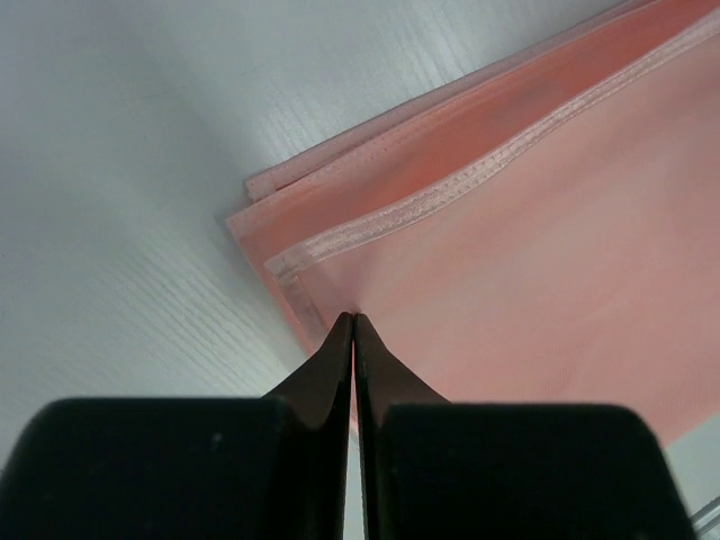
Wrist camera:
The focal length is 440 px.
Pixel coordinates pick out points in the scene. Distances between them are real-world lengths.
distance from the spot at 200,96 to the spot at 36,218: 69 mm.
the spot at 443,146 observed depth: 173 mm.
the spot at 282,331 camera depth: 184 mm.
